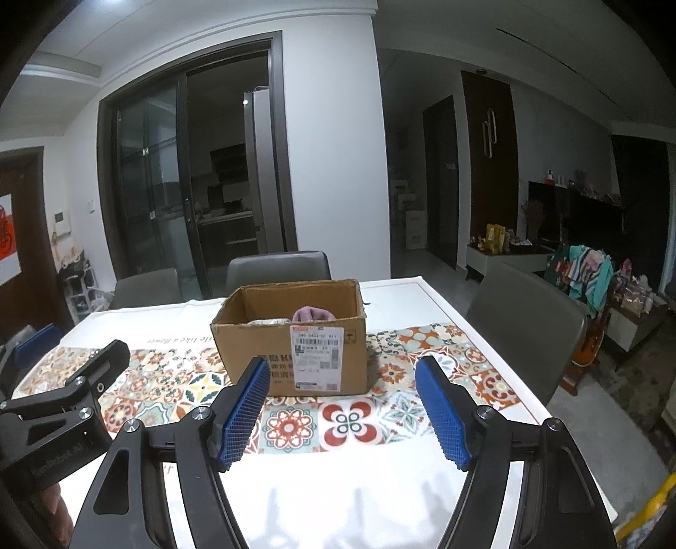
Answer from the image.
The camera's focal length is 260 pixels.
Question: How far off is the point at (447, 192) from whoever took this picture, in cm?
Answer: The distance from the camera to the point at (447, 192) is 286.0 cm.

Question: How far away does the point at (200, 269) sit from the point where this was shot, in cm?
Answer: From the viewpoint of this photo, the point at (200, 269) is 168.1 cm away.

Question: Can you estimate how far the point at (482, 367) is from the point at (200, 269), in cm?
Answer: As the crow flies, the point at (200, 269) to the point at (482, 367) is 181.6 cm.

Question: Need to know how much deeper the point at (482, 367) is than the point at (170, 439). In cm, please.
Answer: Along the optical axis, the point at (482, 367) lies beyond the point at (170, 439) by 36.6 cm.

